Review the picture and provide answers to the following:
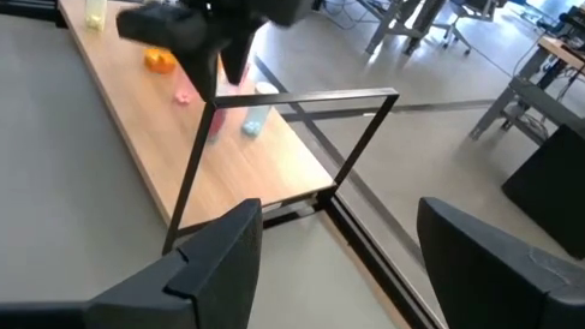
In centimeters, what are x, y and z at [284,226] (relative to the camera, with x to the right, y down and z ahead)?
(-0.9, 6.9, 44.3)

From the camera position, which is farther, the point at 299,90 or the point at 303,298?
the point at 299,90

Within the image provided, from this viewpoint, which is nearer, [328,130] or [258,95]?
[258,95]

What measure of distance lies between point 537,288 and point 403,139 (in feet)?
8.182

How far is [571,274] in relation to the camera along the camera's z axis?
61mm

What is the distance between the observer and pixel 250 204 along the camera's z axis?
102mm

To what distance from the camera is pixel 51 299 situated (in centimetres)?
30.5

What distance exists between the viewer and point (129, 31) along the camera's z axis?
27.4 centimetres

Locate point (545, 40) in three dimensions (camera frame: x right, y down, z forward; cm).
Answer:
(154.6, -75.7, 227.0)

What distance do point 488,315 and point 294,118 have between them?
2.136 m

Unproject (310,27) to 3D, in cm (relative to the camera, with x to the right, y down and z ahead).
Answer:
(15.6, -116.4, 327.8)

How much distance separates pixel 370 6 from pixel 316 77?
1.230m

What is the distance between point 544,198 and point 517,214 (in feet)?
0.581

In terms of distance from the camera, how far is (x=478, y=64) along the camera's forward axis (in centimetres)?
425.9

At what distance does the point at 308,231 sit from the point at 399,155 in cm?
195.0

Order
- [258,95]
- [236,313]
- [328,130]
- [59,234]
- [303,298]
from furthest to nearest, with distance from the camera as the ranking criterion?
[328,130], [303,298], [59,234], [258,95], [236,313]

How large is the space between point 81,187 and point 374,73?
9.444ft

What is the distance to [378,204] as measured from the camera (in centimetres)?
190.5

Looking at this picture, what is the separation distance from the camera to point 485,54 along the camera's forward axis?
4590 mm

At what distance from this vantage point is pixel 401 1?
10.098ft

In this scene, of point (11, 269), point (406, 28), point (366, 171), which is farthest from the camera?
point (406, 28)

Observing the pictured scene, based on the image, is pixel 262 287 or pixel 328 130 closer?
pixel 262 287

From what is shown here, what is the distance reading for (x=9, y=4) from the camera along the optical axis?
0.526 meters
